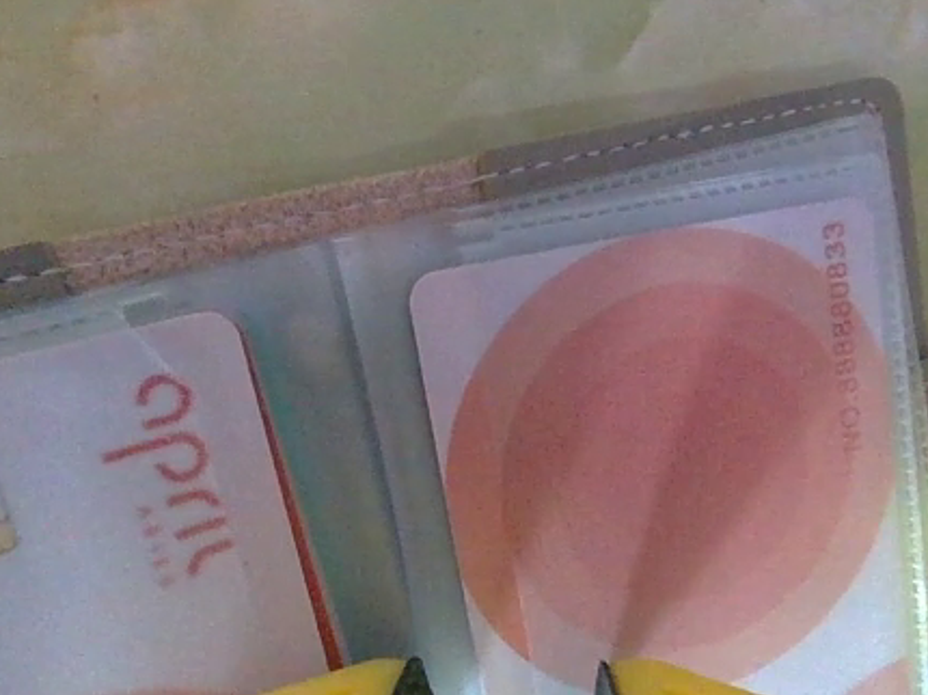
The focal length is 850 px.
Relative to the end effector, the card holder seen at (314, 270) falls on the left.
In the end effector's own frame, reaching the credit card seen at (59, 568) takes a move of 43mm left, 17mm up and 7mm back.
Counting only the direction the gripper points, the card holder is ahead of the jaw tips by 15mm.
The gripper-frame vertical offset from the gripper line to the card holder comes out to 39mm up.
